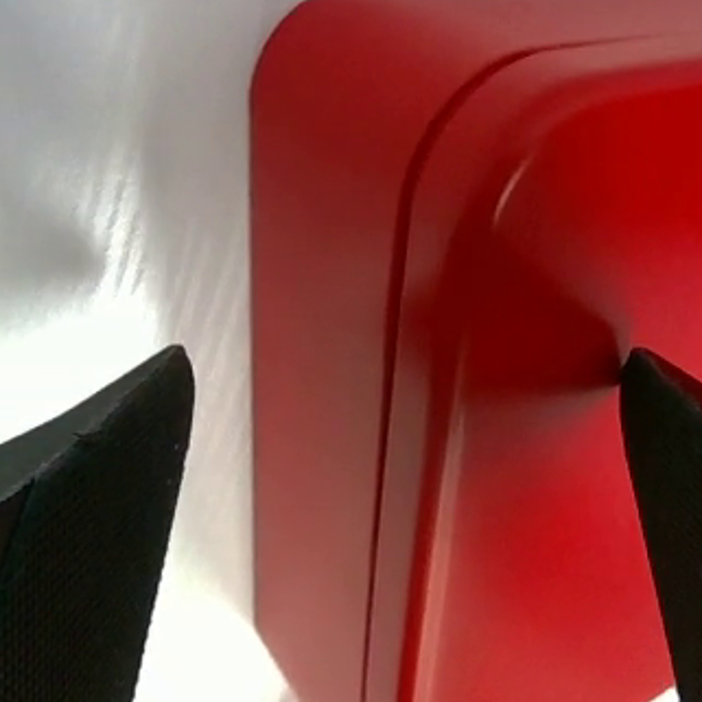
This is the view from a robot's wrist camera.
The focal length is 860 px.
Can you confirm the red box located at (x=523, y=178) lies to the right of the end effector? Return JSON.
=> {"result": true}
